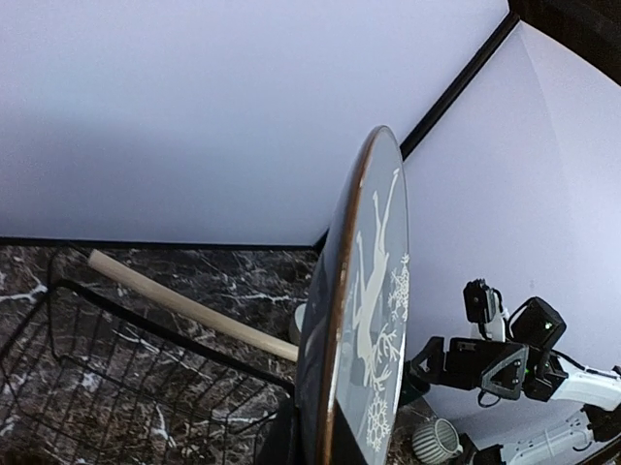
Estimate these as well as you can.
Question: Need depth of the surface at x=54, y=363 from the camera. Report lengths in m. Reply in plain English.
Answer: The range from the camera to the surface at x=54, y=363 is 0.329 m.

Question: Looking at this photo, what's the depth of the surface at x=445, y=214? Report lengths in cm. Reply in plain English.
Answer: Along the camera's viewing axis, the surface at x=445, y=214 is 83.5 cm out.

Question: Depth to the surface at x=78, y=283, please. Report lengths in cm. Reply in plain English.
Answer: In this image, the depth of the surface at x=78, y=283 is roughly 43.9 cm.

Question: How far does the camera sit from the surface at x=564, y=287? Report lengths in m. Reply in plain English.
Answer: The estimated depth of the surface at x=564, y=287 from the camera is 0.619 m.

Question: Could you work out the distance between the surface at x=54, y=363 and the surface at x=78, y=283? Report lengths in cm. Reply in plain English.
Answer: A straight line from the surface at x=54, y=363 to the surface at x=78, y=283 would be 14.6 cm long.

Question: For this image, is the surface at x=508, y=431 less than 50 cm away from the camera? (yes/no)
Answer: no

